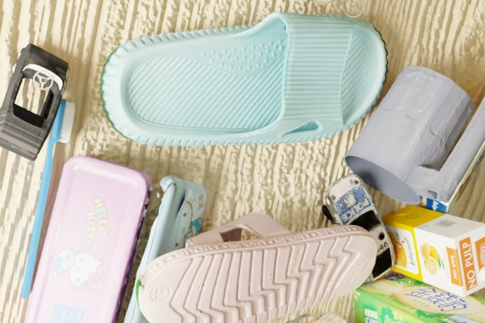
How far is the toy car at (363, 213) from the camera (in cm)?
75.9
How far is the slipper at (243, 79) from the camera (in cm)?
66.6
